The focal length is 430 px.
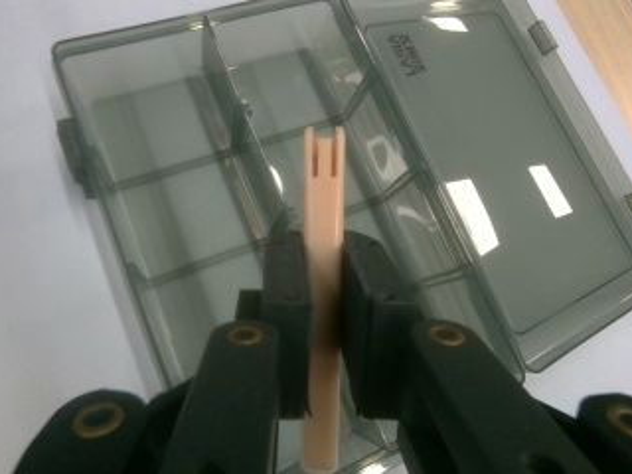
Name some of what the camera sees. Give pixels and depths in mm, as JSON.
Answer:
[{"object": "thin peach divider strip", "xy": [320, 198], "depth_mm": 85}]

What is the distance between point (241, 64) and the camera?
0.224 m

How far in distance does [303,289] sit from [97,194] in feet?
0.447

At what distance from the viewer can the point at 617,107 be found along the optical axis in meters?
0.284

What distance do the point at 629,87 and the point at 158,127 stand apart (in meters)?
0.319

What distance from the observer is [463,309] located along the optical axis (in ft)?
0.672

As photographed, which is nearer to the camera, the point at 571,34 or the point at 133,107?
the point at 133,107

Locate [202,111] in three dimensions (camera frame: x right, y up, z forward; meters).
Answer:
(-0.057, 0.063, 0.212)

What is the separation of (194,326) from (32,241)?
81 mm

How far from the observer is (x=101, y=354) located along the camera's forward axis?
0.576 feet

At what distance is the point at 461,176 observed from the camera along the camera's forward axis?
24.1 cm

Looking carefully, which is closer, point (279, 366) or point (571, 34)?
point (279, 366)

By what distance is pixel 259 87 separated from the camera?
22.4 centimetres

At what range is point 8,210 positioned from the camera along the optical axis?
0.587 feet

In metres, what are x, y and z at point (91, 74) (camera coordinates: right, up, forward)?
(-0.099, 0.072, 0.182)

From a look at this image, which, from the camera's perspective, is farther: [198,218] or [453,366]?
[198,218]

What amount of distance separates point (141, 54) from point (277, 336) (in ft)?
0.553

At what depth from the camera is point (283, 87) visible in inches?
8.96
